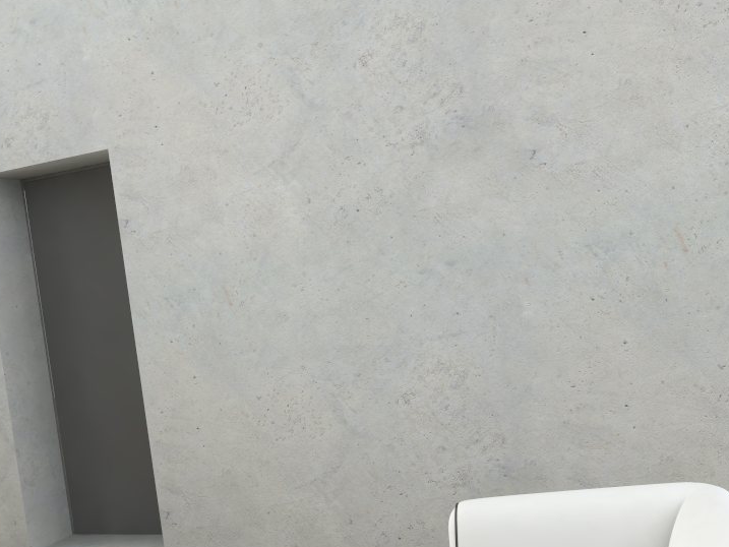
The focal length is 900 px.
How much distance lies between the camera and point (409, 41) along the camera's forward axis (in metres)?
3.92

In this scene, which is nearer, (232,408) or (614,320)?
(614,320)

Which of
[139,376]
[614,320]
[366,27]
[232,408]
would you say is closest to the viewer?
[614,320]

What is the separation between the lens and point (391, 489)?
13.3 feet

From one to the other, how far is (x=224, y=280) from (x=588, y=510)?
2481 mm

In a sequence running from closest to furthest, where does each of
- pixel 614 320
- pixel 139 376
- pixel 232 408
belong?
pixel 614 320 → pixel 232 408 → pixel 139 376

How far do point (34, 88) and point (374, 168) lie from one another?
6.38ft

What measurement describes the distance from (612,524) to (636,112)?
1916 mm

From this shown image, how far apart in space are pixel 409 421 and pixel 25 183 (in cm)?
271

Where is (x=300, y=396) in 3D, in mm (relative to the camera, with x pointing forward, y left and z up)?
(4208, 301, -576)

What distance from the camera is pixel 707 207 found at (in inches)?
139

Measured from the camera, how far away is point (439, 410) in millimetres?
3961

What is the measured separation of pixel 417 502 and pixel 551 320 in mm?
1024

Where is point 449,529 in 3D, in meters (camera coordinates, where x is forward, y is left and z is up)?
(2.34, -0.22, -0.67)

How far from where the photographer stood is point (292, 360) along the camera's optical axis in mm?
4213

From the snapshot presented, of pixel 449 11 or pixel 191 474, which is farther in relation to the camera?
pixel 191 474

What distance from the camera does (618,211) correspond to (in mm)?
3646

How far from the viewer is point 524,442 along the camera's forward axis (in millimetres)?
3833

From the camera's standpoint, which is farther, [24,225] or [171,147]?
[24,225]

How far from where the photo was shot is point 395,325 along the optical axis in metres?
4.01

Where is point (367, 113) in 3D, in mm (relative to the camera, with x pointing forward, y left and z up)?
(4009, -12, 702)

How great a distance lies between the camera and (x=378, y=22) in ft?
13.0

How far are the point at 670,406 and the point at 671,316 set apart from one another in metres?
0.36
